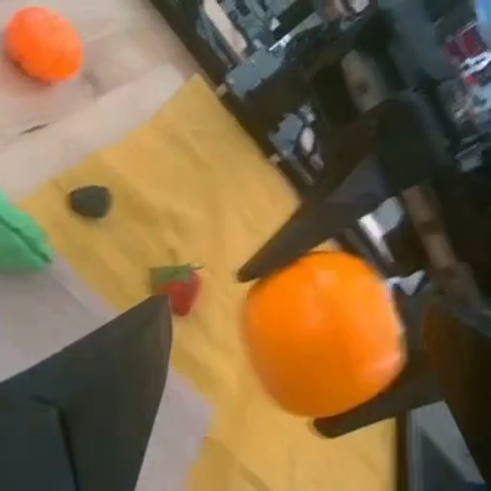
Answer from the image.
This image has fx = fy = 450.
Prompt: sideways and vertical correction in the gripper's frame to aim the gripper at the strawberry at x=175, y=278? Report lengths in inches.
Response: Left 2.4 inches; down 3.2 inches.

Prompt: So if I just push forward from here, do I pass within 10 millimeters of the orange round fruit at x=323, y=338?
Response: No.

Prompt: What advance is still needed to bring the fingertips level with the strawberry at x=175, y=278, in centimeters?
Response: Approx. 19.6 centimeters.

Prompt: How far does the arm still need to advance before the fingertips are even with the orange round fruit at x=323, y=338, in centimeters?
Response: Approx. 1.8 centimeters.

